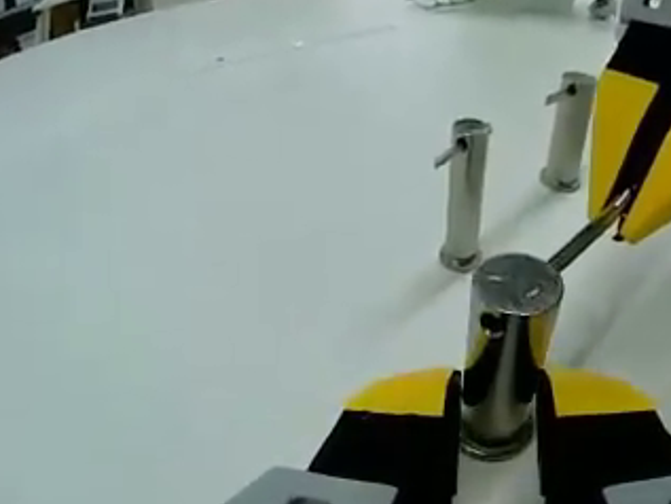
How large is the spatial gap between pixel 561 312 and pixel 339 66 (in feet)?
1.128

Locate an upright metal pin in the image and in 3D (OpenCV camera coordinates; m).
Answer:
(504, 352), at (0.034, 0.022, 0.089)

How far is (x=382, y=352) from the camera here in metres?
0.157

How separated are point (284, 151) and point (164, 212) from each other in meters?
0.089

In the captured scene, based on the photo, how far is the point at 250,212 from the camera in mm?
231

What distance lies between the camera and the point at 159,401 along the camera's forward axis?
0.146 meters

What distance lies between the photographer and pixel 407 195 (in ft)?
0.763

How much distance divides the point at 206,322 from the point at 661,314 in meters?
0.183

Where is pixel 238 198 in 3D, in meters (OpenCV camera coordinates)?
(-0.054, -0.027, 0.242)

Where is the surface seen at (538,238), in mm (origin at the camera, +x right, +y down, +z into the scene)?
(94, -5, 194)

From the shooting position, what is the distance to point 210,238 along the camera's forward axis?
0.709ft

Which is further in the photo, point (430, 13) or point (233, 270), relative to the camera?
point (430, 13)

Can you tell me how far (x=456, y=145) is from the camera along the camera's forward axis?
15.0 centimetres

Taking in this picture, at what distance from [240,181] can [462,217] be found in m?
0.138

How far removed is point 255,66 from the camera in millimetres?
435

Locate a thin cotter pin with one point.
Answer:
[583,240]

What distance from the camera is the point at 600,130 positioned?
0.111 meters

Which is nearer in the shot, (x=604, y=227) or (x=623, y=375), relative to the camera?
(x=604, y=227)

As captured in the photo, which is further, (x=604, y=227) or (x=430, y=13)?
(x=430, y=13)
